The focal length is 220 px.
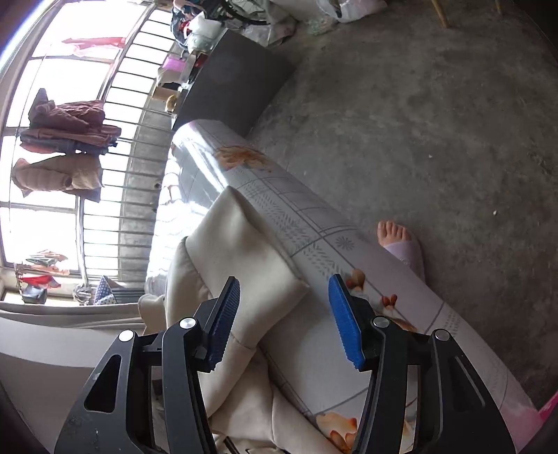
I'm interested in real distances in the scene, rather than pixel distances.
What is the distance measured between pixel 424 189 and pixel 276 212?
482mm

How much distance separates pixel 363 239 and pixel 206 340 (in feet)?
0.45

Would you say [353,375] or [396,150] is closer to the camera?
[353,375]

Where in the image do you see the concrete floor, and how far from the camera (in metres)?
(419, 122), 0.469 metres

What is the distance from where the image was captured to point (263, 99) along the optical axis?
3.022 ft

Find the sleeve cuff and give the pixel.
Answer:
[251, 258]

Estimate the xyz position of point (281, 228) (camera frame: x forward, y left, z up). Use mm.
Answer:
(169, 2, 1)

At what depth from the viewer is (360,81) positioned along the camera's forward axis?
1.967ft

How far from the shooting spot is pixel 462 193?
39.2cm

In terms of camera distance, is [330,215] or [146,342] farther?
[330,215]

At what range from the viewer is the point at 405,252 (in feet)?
1.46

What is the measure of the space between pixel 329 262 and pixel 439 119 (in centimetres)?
58.6

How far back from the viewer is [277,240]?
0.16 m

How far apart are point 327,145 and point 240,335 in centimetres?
70.1

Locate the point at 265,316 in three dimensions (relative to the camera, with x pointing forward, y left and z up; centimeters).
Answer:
(13.4, 1.3, -5.7)

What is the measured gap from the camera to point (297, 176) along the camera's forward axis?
79.4 cm

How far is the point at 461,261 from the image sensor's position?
390 mm

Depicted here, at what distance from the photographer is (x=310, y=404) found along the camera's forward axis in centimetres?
11.3

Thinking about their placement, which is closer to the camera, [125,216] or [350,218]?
[350,218]
